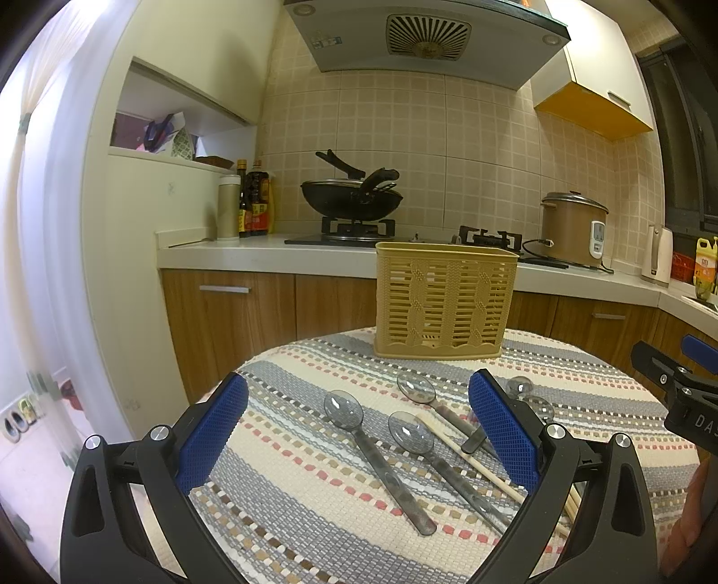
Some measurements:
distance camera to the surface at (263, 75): 35.8 inches
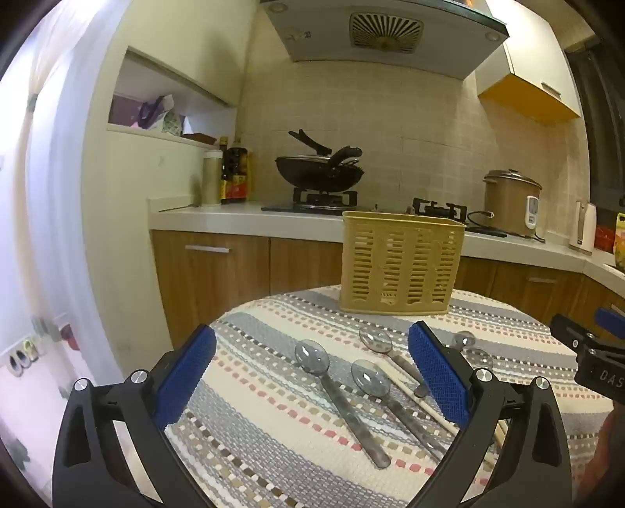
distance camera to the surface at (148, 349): 24.6 inches
